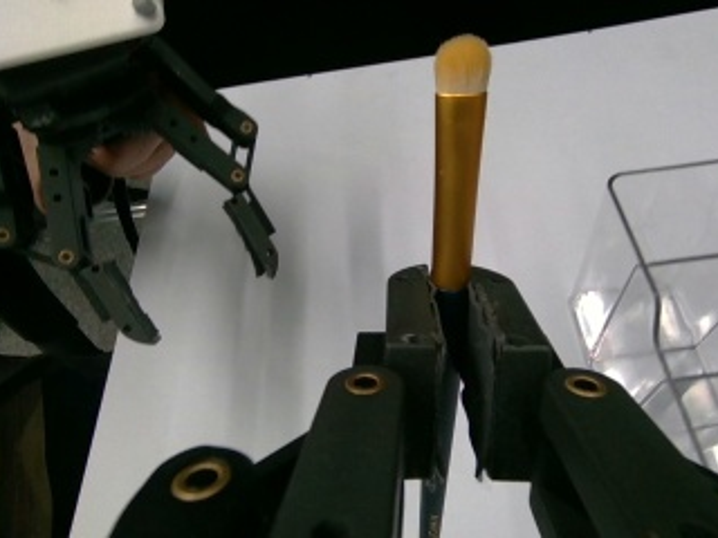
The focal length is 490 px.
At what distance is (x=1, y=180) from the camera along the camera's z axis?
19.5cm

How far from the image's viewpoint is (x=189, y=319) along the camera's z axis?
32.5cm

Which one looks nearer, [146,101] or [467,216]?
[467,216]

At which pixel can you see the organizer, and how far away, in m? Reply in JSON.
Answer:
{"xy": [707, 292], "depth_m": 0.211}

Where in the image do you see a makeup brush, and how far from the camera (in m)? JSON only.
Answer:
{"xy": [458, 169], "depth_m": 0.076}

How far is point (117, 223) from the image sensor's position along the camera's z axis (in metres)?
1.284

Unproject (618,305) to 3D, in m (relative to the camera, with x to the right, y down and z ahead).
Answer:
(0.114, 0.016, 0.206)

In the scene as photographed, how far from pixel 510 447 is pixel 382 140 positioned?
1.096 feet

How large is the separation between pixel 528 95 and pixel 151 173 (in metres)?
0.284

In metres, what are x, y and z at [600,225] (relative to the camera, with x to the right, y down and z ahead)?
(0.111, -0.020, 0.216)

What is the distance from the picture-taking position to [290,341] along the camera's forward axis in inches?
11.95

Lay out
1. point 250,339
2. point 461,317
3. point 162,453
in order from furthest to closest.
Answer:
point 250,339
point 162,453
point 461,317

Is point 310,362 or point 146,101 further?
point 310,362

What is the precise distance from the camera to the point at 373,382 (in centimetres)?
6.7

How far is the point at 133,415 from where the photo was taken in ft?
0.973

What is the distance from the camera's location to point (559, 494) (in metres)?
0.063

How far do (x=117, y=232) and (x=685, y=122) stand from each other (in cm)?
125.3

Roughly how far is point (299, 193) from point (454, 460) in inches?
8.48

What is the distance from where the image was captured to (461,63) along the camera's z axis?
68mm
